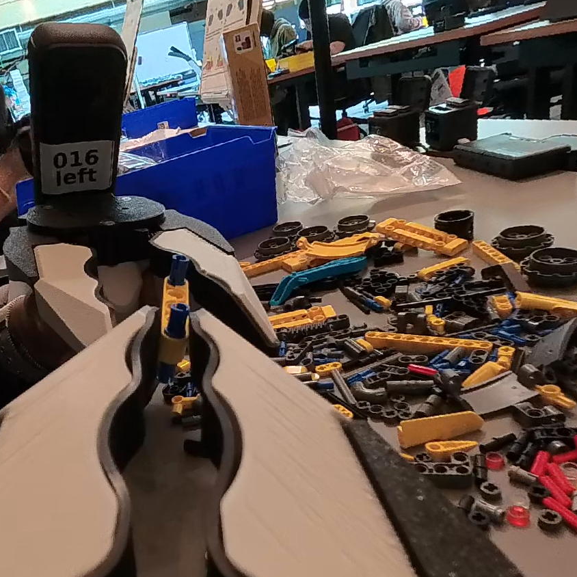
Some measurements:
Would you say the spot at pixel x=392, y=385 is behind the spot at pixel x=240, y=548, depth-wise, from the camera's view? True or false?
True.

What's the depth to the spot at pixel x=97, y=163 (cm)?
29.1 centimetres.

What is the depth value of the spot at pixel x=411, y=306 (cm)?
39.3 centimetres.

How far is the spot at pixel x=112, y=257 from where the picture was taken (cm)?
26.9 centimetres.

